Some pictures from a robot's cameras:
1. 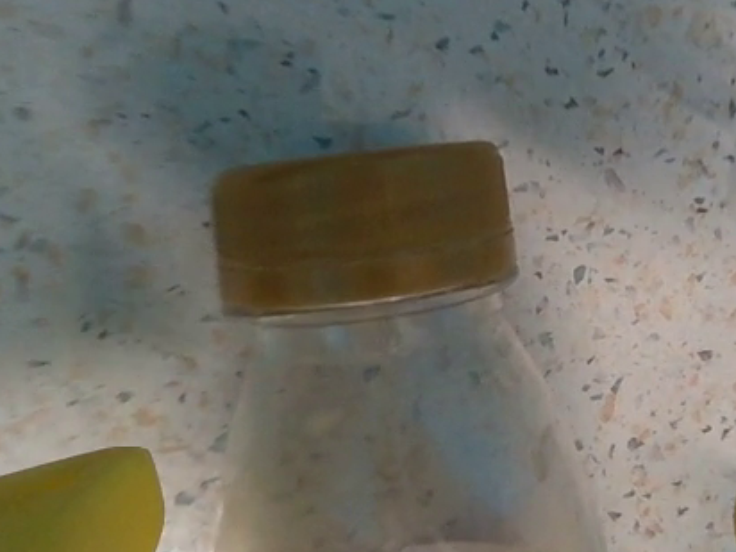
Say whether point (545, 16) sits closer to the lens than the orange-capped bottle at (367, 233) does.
No.
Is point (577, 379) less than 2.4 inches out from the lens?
No.
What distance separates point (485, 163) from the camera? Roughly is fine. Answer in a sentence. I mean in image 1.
From the lens, point (485, 163) is about 3 inches away.
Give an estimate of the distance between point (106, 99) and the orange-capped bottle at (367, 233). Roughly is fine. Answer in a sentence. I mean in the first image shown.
Measured in 3D, the distance from point (106, 99) to the orange-capped bottle at (367, 233) is 2 inches.
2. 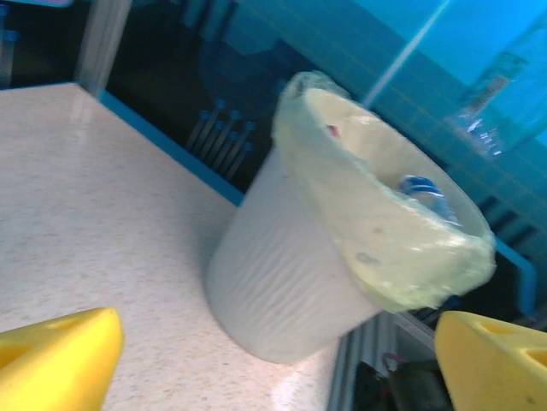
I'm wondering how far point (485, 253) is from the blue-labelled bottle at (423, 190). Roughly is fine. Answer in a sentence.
The blue-labelled bottle at (423, 190) and point (485, 253) are 5 inches apart.
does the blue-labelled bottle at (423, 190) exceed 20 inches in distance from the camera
No.
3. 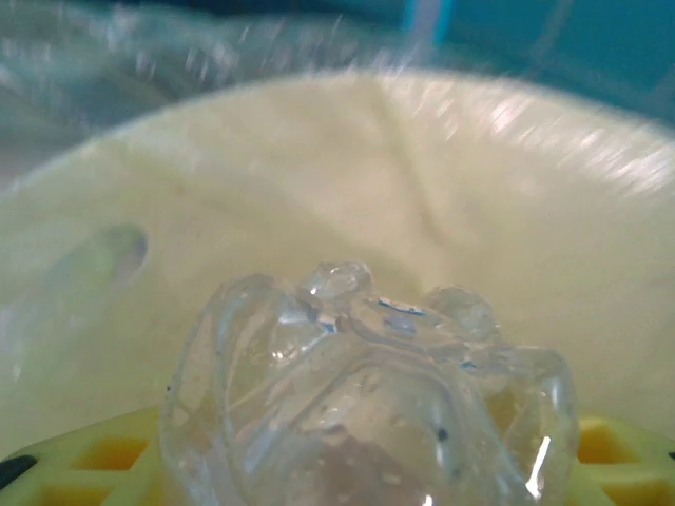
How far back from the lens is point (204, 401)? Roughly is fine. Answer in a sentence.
The z-distance from the camera to point (204, 401) is 3 inches.
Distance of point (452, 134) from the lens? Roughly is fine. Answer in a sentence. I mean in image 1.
Measured from the camera, point (452, 134) is 5 inches away.
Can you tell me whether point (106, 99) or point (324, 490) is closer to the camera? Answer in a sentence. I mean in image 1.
Checking point (106, 99) against point (324, 490), the one with less depth is point (324, 490).
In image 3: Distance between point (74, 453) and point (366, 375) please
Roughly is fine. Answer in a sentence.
In the real scene, point (74, 453) and point (366, 375) are separated by 2 inches, point to point.
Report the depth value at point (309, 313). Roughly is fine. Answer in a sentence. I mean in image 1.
Point (309, 313) appears at a camera distance of 3 inches.
